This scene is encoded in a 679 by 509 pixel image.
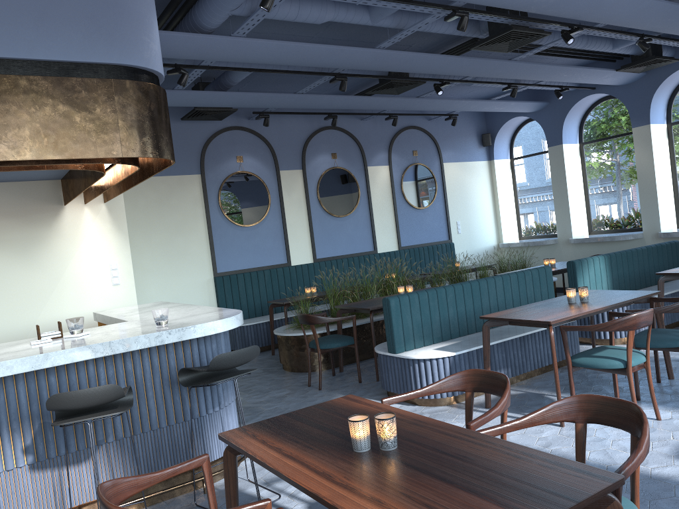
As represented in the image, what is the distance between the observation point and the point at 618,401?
226cm

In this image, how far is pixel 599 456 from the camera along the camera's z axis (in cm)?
362

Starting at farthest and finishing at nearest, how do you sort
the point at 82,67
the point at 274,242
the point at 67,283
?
1. the point at 274,242
2. the point at 67,283
3. the point at 82,67

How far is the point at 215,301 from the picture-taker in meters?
8.72

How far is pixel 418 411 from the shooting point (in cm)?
493

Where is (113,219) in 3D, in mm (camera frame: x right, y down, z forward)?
(-2482, -390, 6463)

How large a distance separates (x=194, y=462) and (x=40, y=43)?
8.77 ft

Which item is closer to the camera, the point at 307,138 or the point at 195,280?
the point at 195,280

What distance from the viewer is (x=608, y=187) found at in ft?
34.0

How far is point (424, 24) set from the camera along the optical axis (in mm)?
5721

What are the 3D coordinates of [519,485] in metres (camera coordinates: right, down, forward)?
(0.53, 0.68, 1.72)

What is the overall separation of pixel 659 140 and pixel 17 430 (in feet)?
31.2

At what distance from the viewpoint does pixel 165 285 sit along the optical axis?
833cm

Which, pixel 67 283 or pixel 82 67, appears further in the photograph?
pixel 67 283

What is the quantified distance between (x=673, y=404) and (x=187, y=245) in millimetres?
6386

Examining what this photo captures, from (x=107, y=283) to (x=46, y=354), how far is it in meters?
3.36

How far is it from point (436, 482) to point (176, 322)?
2.52 m

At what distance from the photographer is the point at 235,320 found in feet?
12.7

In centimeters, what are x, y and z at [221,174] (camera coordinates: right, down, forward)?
(-178, -120, 884)

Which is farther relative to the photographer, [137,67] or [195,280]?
[195,280]

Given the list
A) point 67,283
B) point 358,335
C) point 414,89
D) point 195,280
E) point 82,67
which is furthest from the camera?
point 414,89

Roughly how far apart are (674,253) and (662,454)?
191 inches

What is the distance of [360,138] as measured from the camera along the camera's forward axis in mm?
10233
